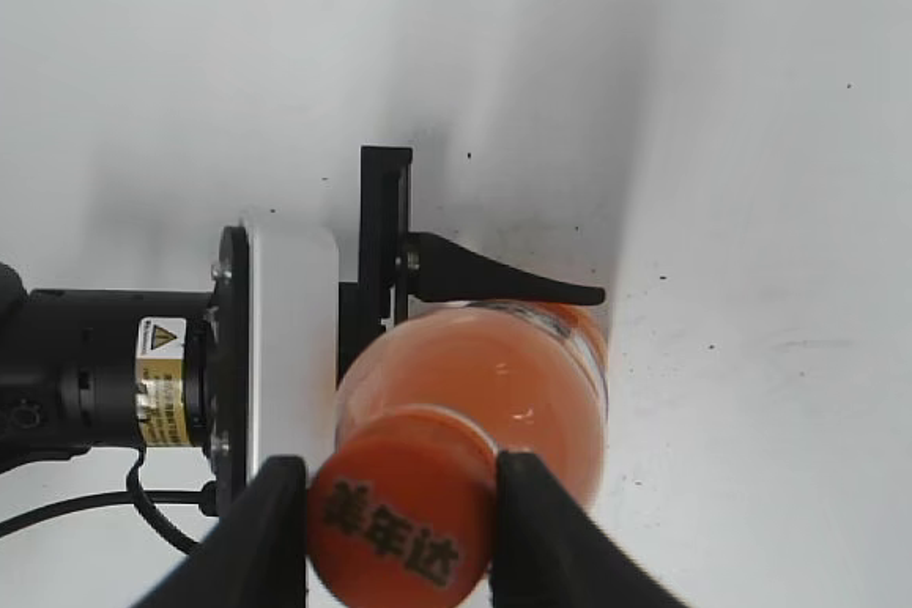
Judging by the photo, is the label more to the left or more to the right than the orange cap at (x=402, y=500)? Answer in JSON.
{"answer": "left"}
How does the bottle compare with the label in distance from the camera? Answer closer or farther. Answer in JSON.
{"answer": "closer"}
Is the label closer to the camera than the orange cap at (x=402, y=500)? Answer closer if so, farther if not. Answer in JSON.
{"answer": "farther"}
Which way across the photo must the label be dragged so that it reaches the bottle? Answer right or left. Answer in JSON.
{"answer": "right"}
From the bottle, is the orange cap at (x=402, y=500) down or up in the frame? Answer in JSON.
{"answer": "down"}
